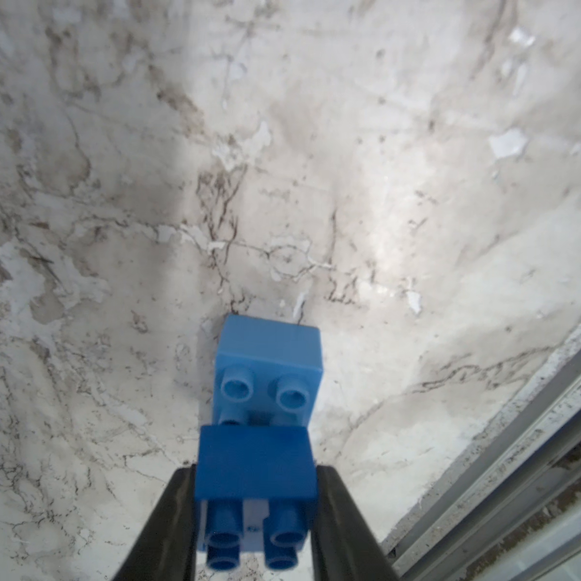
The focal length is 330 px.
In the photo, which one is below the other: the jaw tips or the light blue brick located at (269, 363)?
The jaw tips.
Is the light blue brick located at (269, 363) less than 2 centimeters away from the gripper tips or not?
No.
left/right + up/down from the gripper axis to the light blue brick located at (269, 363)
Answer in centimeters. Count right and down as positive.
(0.6, -3.0)
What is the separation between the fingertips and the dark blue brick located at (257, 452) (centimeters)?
1.6
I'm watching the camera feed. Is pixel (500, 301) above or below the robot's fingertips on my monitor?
Above.
